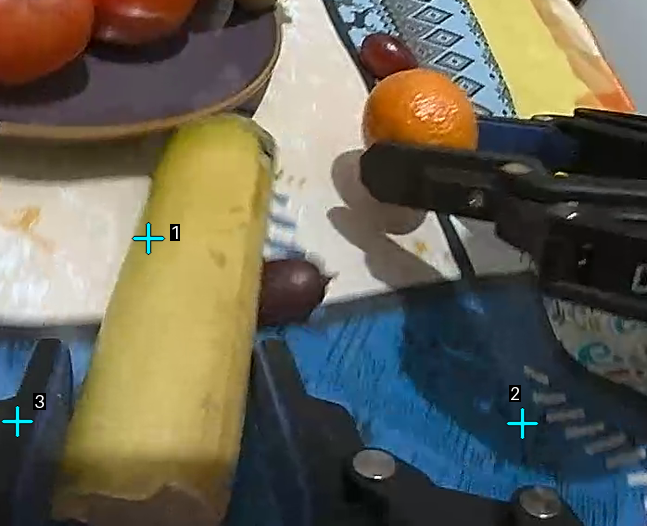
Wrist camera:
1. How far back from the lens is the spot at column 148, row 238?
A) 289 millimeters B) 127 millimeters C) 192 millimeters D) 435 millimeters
B
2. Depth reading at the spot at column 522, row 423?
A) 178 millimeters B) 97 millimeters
A
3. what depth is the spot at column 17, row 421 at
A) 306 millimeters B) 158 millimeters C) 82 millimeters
C
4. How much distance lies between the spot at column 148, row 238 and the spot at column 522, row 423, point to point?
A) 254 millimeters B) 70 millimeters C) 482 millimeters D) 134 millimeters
D
